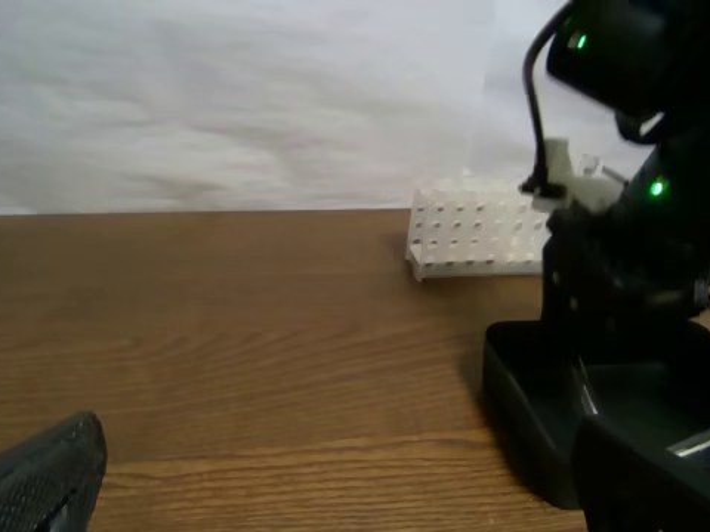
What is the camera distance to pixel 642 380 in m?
0.388

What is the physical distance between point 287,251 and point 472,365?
9.60 inches

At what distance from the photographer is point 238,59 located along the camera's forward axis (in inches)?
21.06

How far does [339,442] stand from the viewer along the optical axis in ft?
1.027

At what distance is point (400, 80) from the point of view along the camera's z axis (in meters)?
0.580

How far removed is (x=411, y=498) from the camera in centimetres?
28.2

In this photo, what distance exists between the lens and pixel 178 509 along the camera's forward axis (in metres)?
0.264

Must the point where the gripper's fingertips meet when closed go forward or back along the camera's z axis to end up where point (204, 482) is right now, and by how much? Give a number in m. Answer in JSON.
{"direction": "forward", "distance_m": 0.184}

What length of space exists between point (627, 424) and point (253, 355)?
28.1cm

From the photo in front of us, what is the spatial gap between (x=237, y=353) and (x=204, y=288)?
10.5 cm

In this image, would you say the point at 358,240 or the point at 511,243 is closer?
the point at 511,243

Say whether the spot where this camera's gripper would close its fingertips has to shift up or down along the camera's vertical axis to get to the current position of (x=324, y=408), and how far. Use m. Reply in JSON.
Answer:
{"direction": "down", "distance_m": 0.065}

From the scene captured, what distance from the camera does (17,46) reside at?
1.604 feet

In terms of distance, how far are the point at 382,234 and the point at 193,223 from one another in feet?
0.764

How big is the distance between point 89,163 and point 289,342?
1.188 feet

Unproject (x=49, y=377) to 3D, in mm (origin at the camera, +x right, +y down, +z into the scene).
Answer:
(-227, 83, 344)

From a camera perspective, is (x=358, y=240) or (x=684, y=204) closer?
(x=684, y=204)

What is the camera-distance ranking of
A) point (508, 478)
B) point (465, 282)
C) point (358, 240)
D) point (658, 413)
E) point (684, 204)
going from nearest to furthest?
1. point (684, 204)
2. point (508, 478)
3. point (658, 413)
4. point (465, 282)
5. point (358, 240)

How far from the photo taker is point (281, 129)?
582mm

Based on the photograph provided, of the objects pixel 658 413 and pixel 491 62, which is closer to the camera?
pixel 658 413

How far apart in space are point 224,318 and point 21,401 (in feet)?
0.528

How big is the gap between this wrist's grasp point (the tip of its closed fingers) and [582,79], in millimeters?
227

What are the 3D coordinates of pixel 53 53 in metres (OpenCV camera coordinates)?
(-0.324, -0.229, 0.499)

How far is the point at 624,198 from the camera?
276 mm

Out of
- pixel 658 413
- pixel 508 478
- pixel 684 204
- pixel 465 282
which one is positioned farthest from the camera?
pixel 465 282

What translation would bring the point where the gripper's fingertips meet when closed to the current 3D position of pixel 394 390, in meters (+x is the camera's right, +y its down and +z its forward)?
(0.033, 0.057, 0.262)

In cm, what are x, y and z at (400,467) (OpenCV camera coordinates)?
(2.8, 12.6, 30.0)
